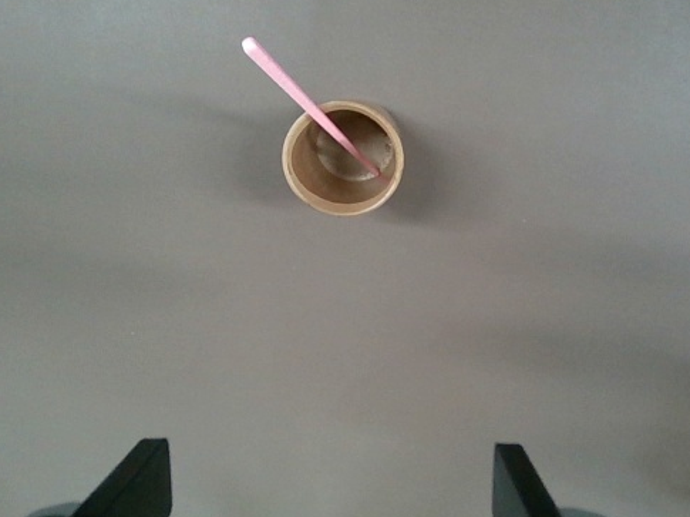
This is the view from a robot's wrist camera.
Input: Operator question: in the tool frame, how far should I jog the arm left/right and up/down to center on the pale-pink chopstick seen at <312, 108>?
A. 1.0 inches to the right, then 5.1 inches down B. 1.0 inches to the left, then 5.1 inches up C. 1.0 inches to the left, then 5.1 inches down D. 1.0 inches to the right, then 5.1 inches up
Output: B. 1.0 inches to the left, then 5.1 inches up
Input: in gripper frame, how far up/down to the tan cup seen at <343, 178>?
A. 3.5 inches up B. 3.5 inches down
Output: A. 3.5 inches up
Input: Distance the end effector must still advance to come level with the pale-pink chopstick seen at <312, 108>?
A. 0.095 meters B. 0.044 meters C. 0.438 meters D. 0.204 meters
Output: D. 0.204 meters
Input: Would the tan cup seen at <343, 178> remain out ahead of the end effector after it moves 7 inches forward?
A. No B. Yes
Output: B. Yes
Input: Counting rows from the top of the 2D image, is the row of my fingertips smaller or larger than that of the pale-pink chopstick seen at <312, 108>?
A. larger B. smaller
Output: A. larger
